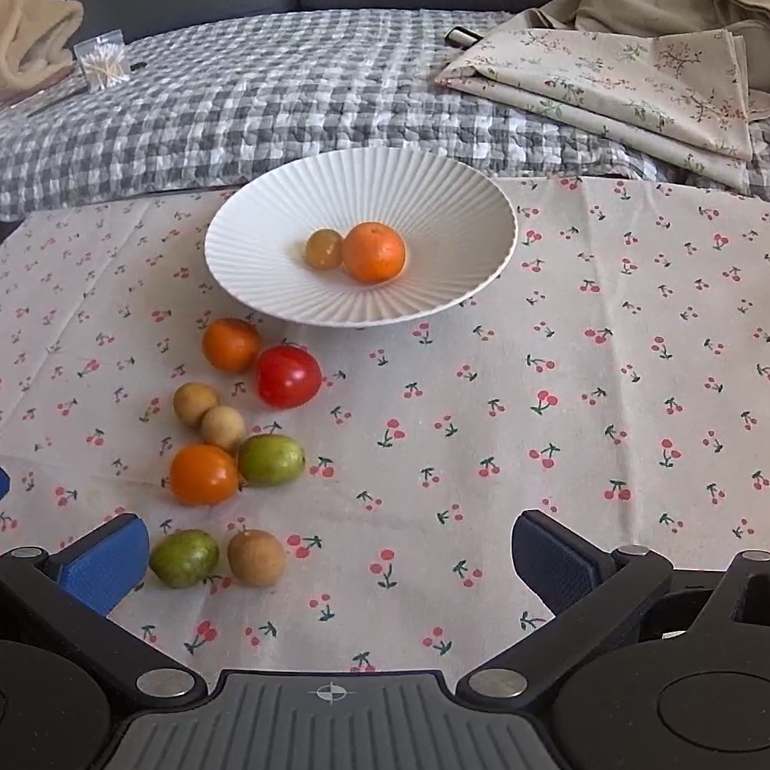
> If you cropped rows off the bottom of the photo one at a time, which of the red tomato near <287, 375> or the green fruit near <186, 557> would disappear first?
The green fruit
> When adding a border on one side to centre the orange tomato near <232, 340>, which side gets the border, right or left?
Left
